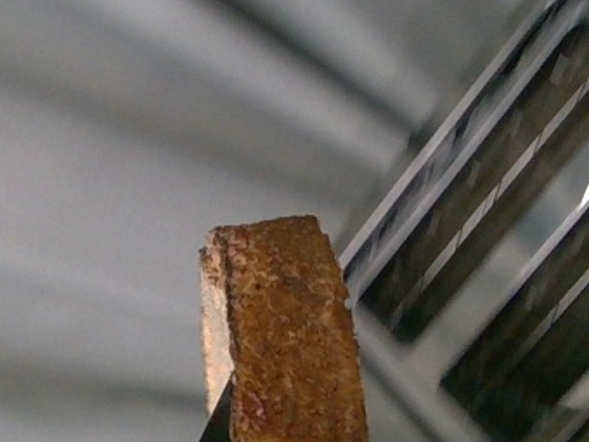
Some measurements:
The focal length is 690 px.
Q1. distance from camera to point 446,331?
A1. 0.255 m

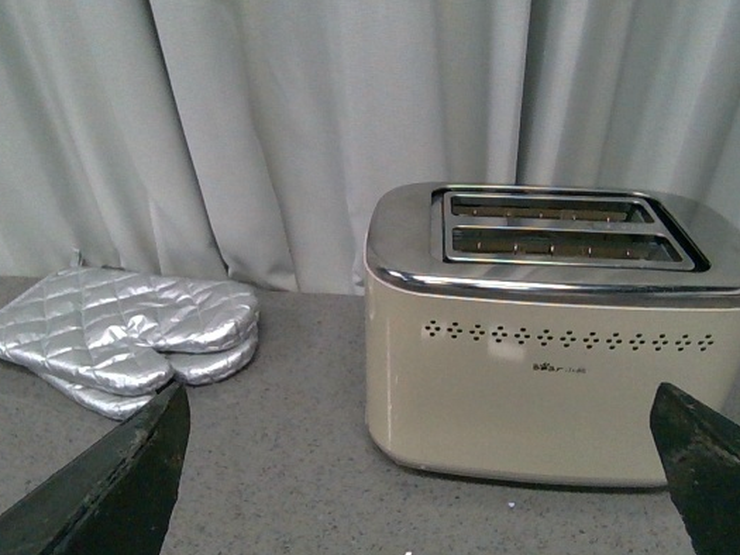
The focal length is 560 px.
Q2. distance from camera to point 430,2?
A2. 0.473 m

